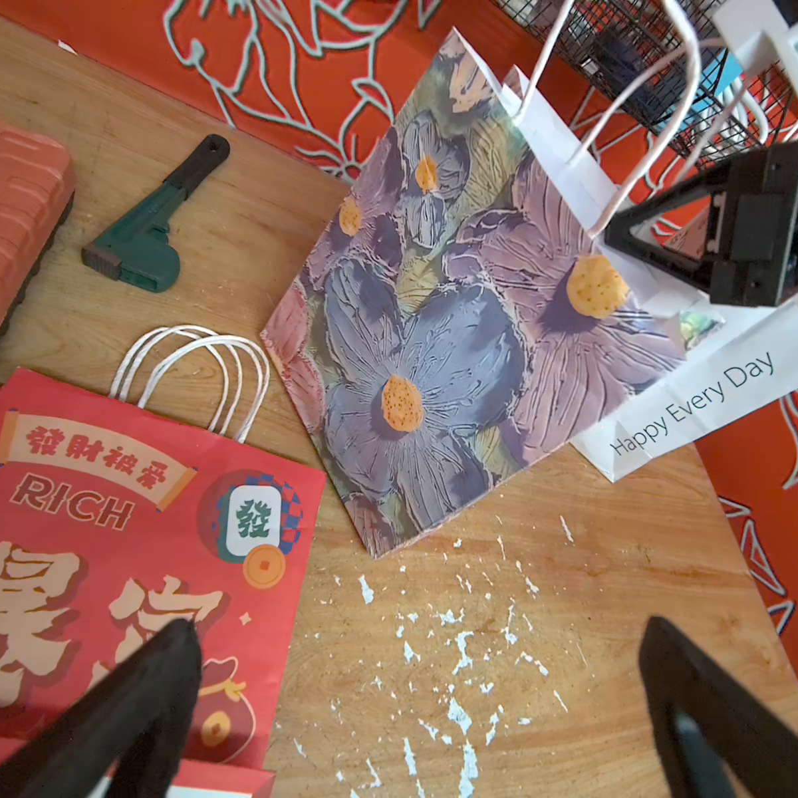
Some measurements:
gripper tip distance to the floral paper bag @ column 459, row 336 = 0.188 metres
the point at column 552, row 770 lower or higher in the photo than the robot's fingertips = lower
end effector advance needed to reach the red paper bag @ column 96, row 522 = 0.143 metres
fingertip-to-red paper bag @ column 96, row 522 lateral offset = left: 0.193 metres
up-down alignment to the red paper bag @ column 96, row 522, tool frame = down: 0.102 metres
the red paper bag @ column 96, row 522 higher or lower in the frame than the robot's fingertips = higher
